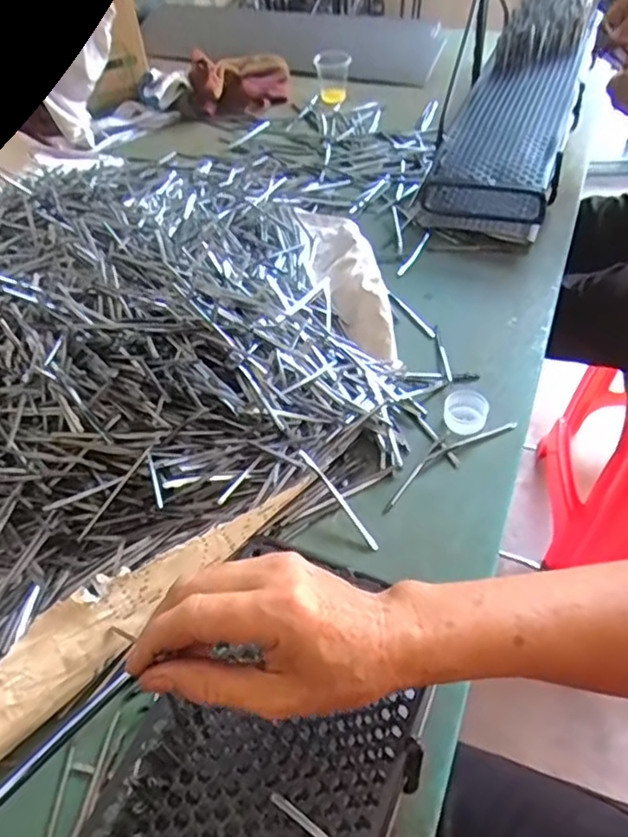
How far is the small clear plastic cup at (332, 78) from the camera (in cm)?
110.1
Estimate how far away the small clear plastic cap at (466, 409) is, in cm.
59.4
